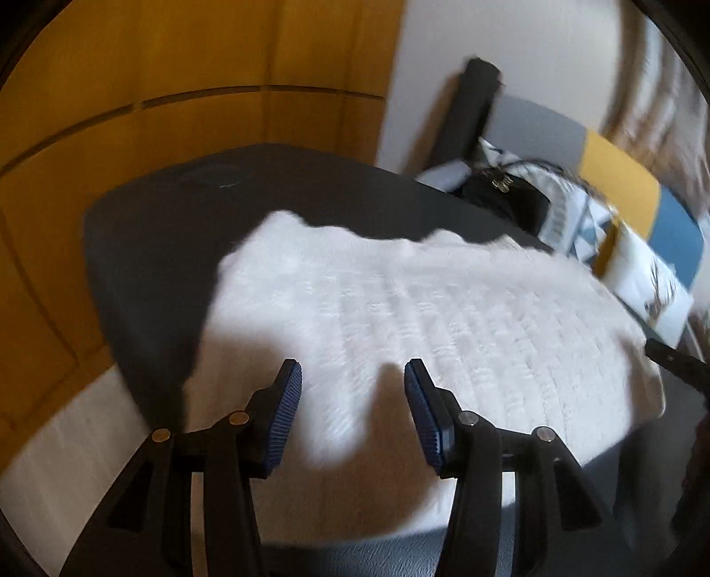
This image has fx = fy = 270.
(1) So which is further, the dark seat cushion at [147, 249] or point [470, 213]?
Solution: Point [470, 213]
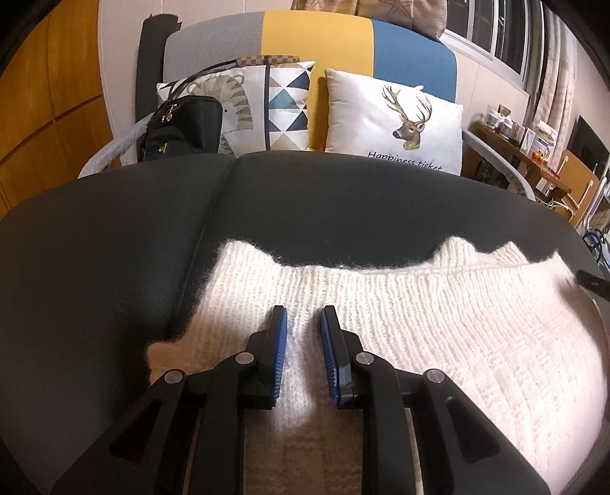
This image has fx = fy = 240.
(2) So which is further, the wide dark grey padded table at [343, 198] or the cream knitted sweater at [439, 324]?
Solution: The wide dark grey padded table
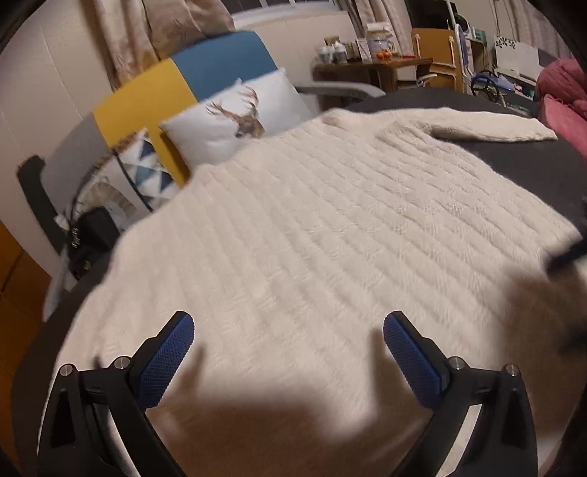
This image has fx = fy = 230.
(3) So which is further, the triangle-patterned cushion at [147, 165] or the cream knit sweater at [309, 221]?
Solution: The triangle-patterned cushion
